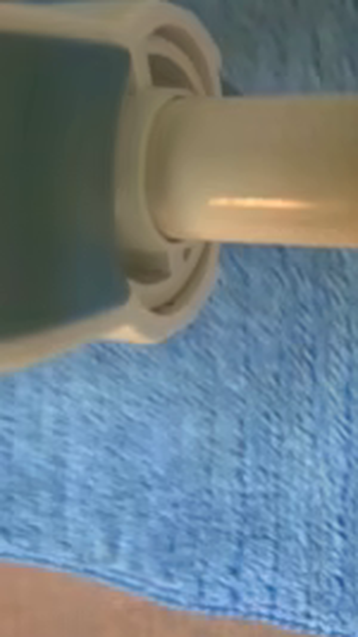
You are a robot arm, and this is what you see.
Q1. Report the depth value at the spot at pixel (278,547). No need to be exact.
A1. 18 centimeters from the camera.

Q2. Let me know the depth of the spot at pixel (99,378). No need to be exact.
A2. Approximately 19 centimeters.

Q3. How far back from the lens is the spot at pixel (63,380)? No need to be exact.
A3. Close to 20 centimeters.

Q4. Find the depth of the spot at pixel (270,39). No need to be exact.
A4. That's 16 centimeters.

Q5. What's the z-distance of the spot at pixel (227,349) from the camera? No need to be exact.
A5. Somewhere near 18 centimeters.

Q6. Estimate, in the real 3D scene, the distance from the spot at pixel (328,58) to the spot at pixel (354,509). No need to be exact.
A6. Around 10 centimeters.

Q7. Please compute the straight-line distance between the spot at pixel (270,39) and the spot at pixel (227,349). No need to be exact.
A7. Best guess: 7 centimeters.

